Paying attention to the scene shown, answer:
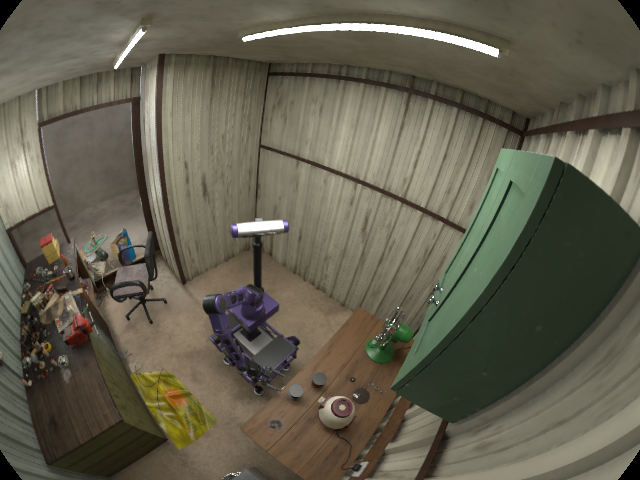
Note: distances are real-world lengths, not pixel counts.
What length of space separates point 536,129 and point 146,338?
344.2cm

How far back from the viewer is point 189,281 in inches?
98.11

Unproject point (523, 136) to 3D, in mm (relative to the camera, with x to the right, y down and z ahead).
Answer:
(1306, -664, 962)

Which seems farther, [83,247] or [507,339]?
[83,247]

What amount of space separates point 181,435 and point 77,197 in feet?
15.924

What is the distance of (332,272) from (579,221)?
2.449 meters

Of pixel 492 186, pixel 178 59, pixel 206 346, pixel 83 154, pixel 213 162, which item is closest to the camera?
pixel 492 186

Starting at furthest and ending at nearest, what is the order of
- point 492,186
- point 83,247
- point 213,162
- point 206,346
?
point 83,247 → point 213,162 → point 206,346 → point 492,186

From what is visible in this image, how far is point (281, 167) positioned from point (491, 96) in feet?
6.809

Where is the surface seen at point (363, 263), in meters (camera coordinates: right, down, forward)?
(0.432, 0.234, 2.258)

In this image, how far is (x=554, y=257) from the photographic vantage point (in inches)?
7.59

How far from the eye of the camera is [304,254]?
107.71 inches

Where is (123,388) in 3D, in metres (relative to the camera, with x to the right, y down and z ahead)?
(-1.457, 1.101, 1.005)

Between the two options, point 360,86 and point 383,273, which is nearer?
point 360,86

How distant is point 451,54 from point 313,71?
148.7 cm

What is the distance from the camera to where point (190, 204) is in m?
2.087

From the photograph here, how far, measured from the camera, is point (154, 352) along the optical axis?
164.6 cm

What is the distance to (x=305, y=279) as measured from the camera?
2.868m

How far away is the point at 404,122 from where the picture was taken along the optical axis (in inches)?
59.43

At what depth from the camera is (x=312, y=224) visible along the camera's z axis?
97.46 inches

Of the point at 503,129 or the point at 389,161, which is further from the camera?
the point at 389,161

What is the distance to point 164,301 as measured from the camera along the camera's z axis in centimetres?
211.1

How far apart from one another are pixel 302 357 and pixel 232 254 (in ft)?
5.520
